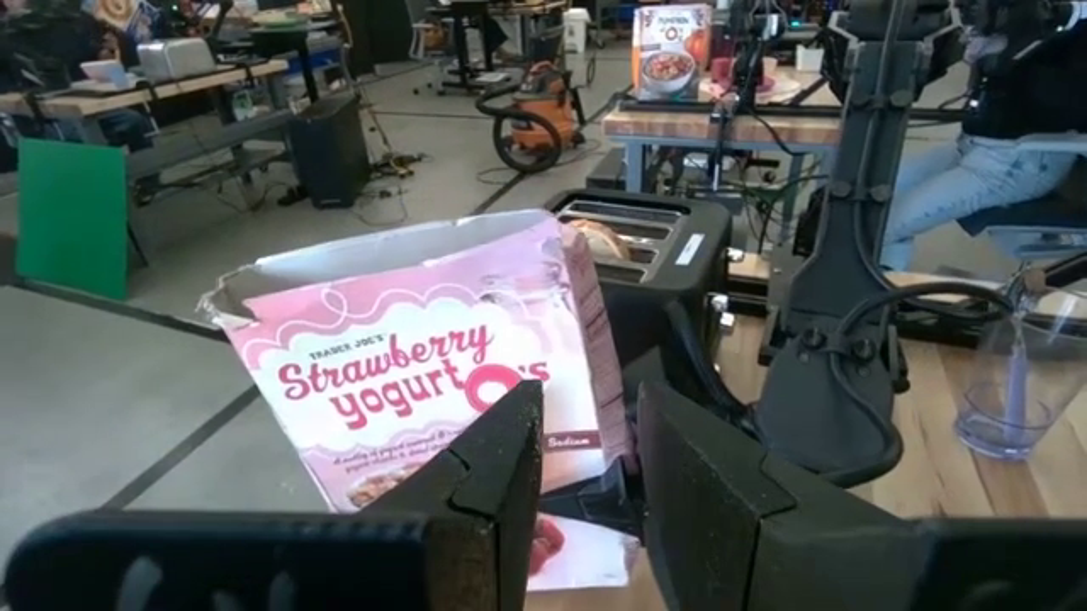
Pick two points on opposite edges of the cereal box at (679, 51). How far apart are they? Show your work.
Physical span ≈ 23.8 cm
Edges: (632, 51), (707, 51)
Span in the image = 707 − 632 = 75 px
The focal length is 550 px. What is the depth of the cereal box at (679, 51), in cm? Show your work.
Distance = focal length × physical span / span in the image = 550 × 23.8 / 75 = 174.5 cm
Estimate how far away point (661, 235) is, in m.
0.60
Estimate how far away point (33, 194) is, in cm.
269.6
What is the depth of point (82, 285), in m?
2.74
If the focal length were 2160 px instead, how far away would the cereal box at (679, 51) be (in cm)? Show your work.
Distance = focal length × physical span / span in the image = 2160 × 23.8 / 75 = 685.4 cm
